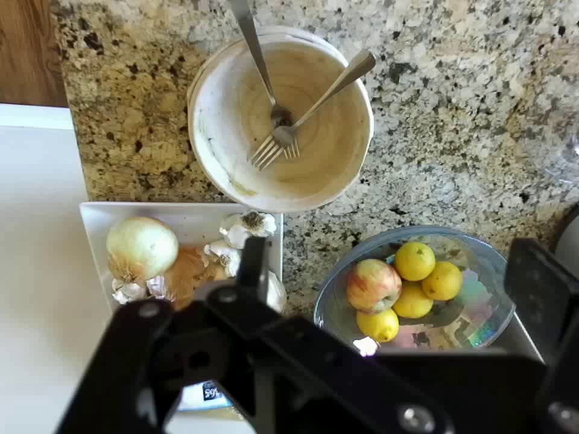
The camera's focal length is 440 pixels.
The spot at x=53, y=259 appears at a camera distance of 92.9 centimeters.
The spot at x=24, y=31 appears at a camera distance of 150.1 centimeters.
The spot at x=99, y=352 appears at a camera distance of 9.4 centimeters.
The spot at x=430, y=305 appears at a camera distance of 61.8 centimeters.
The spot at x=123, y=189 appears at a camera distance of 62.9 centimeters.
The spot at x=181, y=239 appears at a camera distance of 65.0 centimeters.
